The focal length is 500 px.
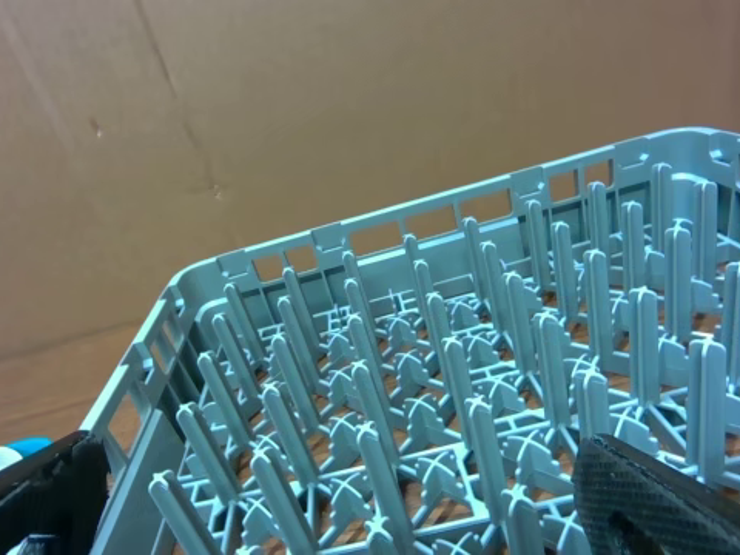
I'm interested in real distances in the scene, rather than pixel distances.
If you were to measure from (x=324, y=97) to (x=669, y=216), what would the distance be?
359 millimetres

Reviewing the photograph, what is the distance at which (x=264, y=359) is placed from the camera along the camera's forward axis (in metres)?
0.457

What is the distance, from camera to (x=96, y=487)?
0.089 m

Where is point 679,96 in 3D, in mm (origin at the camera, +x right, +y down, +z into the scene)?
(345, -203, 576)

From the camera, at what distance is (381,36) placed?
524 mm

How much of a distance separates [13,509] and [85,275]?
63.6 cm

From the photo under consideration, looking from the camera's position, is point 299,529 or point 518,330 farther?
point 518,330

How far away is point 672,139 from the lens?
44.7cm

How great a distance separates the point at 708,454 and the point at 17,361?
2.456ft

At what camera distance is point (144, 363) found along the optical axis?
35.2 cm

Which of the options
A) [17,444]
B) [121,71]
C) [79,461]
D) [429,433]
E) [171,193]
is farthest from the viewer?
[171,193]

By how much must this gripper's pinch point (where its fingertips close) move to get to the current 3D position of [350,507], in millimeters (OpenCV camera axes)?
(-6, 102, 201)

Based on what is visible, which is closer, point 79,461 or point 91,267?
point 79,461

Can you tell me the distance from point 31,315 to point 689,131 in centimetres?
76.8

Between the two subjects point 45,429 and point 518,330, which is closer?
point 518,330

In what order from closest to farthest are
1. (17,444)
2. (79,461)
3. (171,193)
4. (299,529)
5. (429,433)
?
(79,461)
(299,529)
(429,433)
(17,444)
(171,193)

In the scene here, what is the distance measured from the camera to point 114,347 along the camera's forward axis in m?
0.597

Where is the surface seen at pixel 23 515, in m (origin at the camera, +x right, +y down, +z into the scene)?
(-0.050, 0.034, 0.069)

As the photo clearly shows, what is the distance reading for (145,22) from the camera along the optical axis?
500mm

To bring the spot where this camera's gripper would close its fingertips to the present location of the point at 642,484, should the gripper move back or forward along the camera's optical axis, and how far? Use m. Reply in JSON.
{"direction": "back", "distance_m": 0.017}

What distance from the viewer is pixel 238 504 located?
313 millimetres

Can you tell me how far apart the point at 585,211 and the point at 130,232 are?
0.507 metres

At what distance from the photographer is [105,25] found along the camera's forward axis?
0.498m

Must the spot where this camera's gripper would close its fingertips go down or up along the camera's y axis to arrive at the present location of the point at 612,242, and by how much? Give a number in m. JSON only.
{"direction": "up", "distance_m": 0.064}

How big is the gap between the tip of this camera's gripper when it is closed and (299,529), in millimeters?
192

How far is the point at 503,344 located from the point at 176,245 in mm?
411

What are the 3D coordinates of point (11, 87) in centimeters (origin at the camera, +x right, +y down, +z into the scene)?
(-39.0, -20.7, 51.5)
